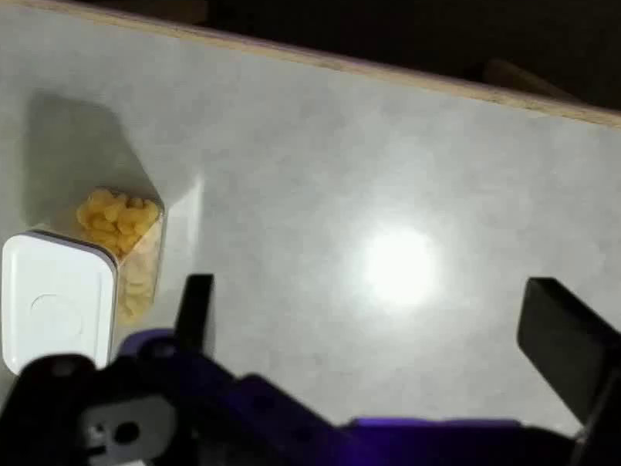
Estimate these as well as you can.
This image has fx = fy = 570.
Q1. From where the camera stands, is the spot at pixel (5, 312) or the spot at pixel (221, 324) closer?
A1. spot at pixel (5, 312)

Q2. Which object has the greater depth, the spot at pixel (504, 15) or the spot at pixel (29, 247)?
A2. spot at pixel (504, 15)

Q3. How far from the camera would you say the spot at pixel (416, 181) is? Answer in millimetres. No need to be exact.
A3. 589

Q4. Please compute the straight-line distance between the spot at pixel (221, 324) and the spot at pixel (499, 325). Answer in millimetres. No need to be exact.
A4. 321

